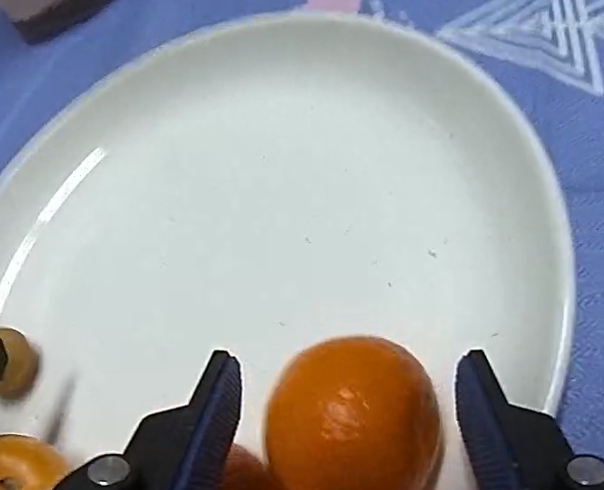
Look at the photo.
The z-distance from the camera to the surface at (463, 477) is 12.4 cm.
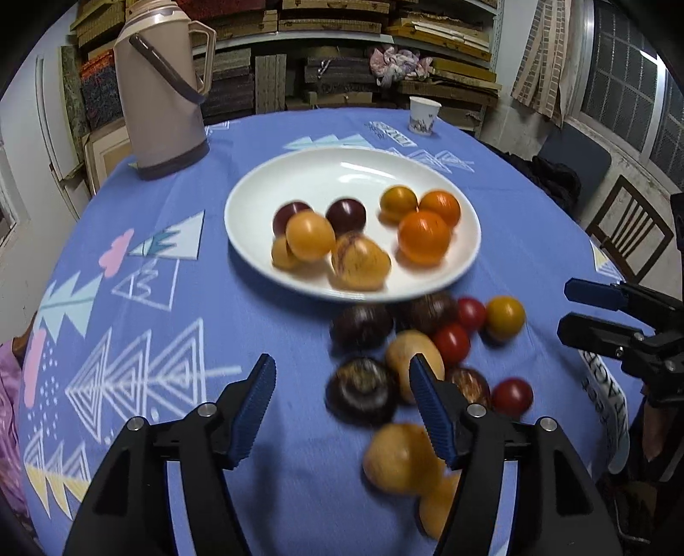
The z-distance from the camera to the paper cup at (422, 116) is 46.9 cm.
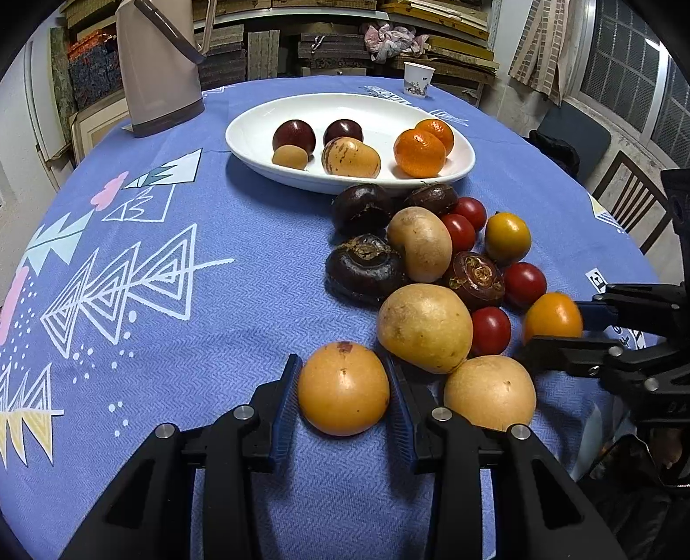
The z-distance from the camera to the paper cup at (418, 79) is 47.2 cm.
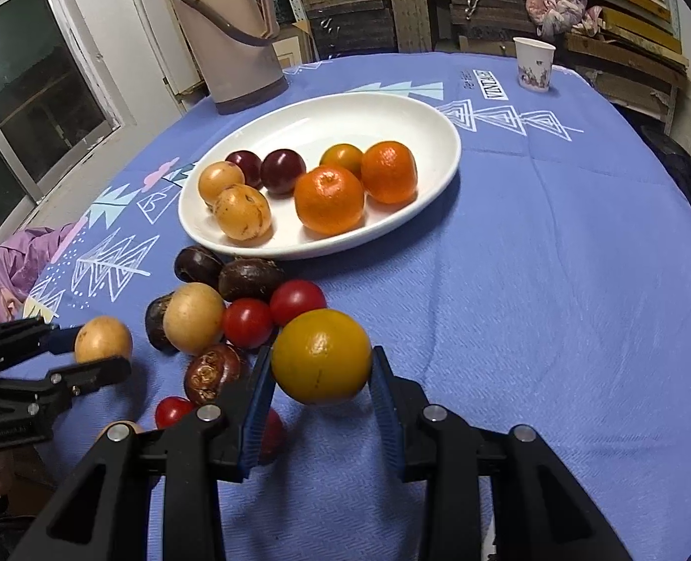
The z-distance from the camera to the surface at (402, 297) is 18.1 cm.
